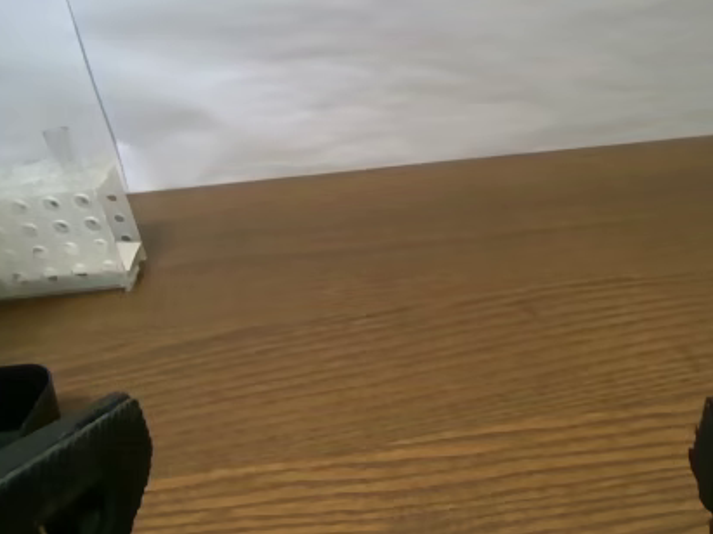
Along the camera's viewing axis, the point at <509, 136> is 24.4 in out.
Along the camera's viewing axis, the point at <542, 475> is 11.1 in out.
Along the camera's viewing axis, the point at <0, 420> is 13.8 in out.
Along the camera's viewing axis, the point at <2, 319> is 18.0 in out.
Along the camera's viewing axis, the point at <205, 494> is 11.8 in out.
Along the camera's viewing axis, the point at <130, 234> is 18.8 in out.
